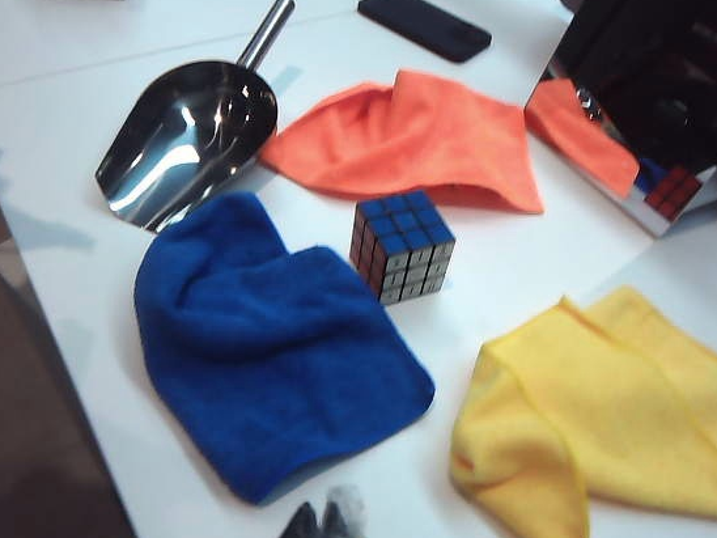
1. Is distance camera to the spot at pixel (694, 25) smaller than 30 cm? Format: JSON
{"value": false}
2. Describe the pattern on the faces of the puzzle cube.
A grid of small squares
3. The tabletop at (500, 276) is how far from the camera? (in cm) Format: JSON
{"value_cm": 48.9}
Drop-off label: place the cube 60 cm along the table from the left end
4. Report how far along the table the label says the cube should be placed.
60 cm
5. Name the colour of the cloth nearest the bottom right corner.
Yellow
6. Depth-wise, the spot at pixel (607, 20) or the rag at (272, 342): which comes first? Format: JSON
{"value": "rag at (272, 342)"}
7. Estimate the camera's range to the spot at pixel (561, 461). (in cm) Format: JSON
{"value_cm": 34.2}
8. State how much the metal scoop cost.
Can't tell from the photo
